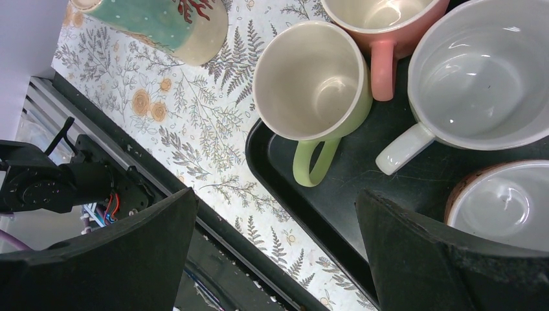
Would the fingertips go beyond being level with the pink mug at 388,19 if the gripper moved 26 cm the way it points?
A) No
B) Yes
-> B
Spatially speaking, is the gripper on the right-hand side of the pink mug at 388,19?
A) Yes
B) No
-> B
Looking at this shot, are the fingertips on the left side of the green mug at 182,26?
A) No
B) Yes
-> A
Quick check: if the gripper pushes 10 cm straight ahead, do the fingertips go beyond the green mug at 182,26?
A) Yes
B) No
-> B
